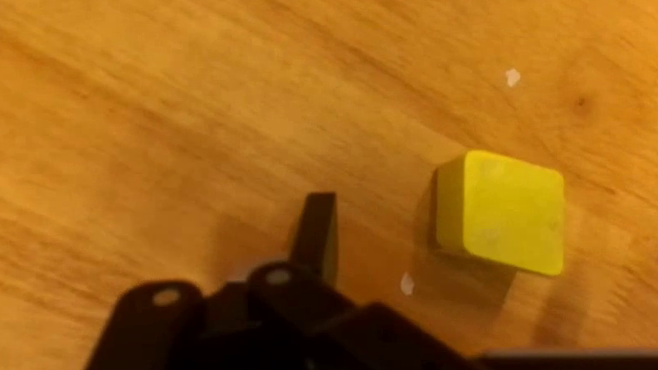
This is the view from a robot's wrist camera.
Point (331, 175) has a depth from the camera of 19.5 cm.
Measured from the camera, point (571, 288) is 19.6 cm away.
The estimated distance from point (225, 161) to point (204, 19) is 4.6 cm.
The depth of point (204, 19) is 19.9 cm.
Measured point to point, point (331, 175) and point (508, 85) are 6.8 cm apart.
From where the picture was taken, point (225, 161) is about 19.4 cm away.
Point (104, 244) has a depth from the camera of 19.0 cm.
